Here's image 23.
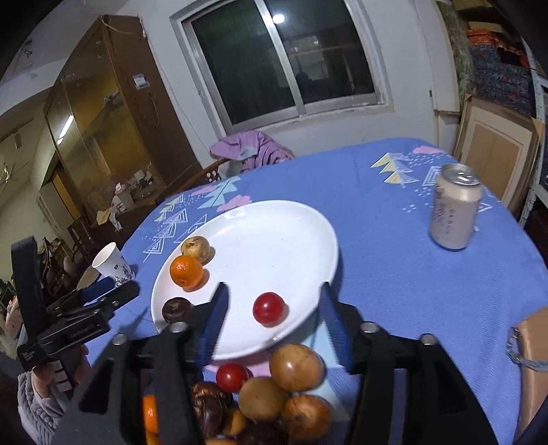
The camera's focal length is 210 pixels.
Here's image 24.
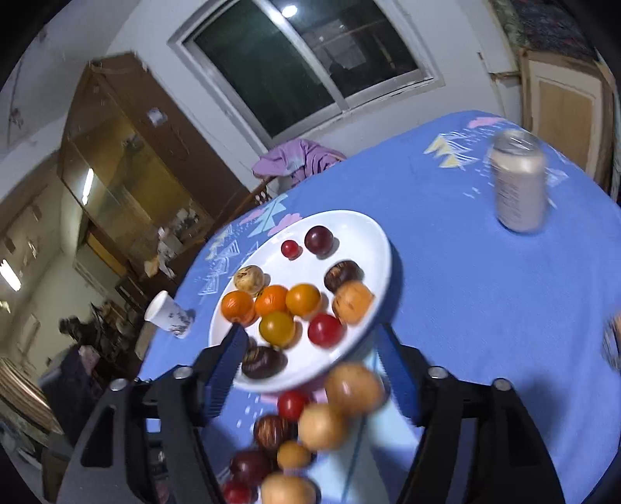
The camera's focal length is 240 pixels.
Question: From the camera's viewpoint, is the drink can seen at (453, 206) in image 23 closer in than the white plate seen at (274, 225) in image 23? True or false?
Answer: True

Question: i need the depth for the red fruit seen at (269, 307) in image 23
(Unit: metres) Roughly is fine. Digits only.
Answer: 0.19

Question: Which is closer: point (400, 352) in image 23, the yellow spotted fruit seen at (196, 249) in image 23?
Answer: point (400, 352) in image 23

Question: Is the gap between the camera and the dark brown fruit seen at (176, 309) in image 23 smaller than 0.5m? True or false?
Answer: True

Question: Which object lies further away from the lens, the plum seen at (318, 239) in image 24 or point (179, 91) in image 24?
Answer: point (179, 91) in image 24

